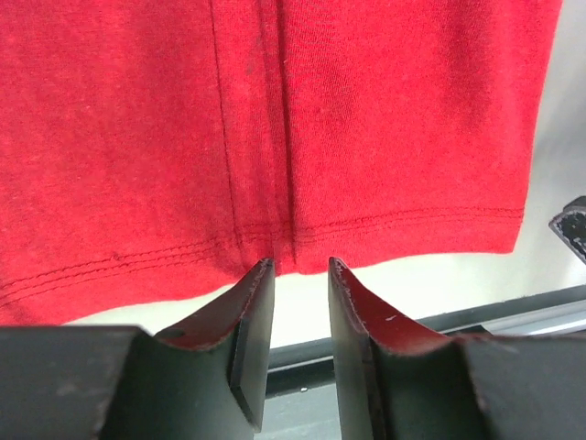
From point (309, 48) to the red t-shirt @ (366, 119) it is 3.5cm.
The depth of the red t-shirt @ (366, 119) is 14.0cm.
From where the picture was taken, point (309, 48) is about 12.0cm away.
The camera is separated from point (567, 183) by 20.1cm.
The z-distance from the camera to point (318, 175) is 14.4cm.
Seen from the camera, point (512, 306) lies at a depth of 25.5cm.
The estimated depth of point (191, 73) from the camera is 11.6cm.
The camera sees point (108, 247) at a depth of 13.6cm.
